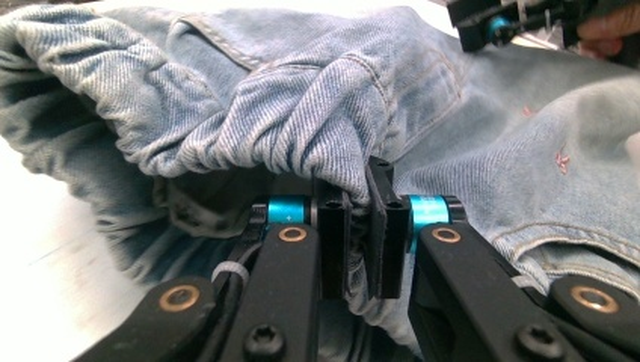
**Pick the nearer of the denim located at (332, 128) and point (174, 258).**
the denim located at (332, 128)

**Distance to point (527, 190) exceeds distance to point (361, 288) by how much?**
7.1 centimeters

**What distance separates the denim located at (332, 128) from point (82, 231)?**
12.7 centimeters

